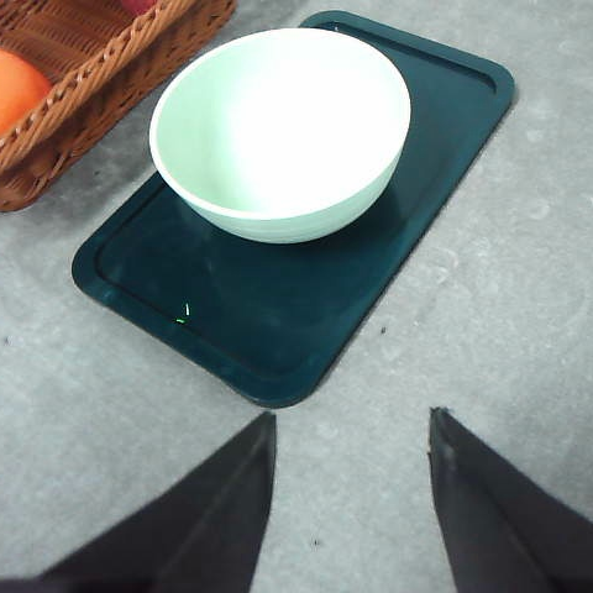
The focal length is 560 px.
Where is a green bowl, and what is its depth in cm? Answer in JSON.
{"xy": [279, 131], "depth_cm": 33.8}
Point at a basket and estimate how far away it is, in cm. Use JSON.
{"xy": [79, 111], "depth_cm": 33.7}
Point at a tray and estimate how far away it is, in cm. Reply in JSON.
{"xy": [303, 309], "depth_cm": 29.9}
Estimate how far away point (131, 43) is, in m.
0.328
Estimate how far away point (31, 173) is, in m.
0.333
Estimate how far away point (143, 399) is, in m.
0.286
